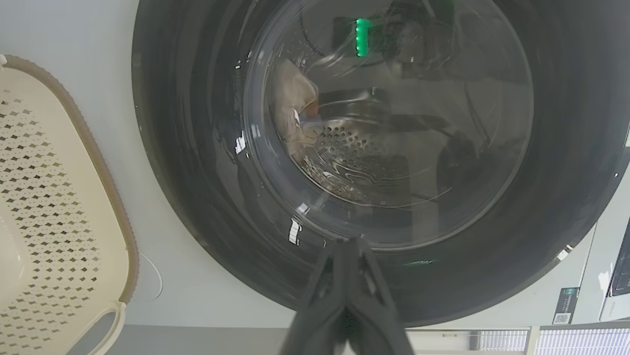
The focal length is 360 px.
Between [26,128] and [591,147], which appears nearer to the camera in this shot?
[591,147]

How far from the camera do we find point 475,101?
340 millimetres

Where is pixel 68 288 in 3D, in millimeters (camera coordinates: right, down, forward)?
(-295, 133, 451)

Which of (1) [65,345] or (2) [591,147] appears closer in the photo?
(2) [591,147]

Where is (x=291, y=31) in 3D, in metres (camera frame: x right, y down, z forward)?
(-0.023, -0.141, 0.350)

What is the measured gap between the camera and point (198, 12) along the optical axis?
31.9cm

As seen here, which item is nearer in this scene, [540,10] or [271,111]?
[540,10]

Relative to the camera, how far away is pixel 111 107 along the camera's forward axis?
0.41m

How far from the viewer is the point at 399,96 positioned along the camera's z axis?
367 millimetres

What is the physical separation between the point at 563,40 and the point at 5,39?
0.55 metres

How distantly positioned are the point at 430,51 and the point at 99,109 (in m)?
0.36

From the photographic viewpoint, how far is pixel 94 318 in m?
0.42

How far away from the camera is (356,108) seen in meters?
0.38

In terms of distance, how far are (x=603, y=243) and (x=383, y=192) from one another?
262mm

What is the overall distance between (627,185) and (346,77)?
321 millimetres

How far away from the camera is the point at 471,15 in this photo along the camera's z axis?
31.1 centimetres

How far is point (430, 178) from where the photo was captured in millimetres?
383

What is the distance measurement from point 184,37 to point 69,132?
180mm

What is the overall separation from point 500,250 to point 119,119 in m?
0.44

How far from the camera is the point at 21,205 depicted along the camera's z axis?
0.44 m

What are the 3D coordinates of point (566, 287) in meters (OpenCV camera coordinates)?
(0.311, 0.137, 0.405)
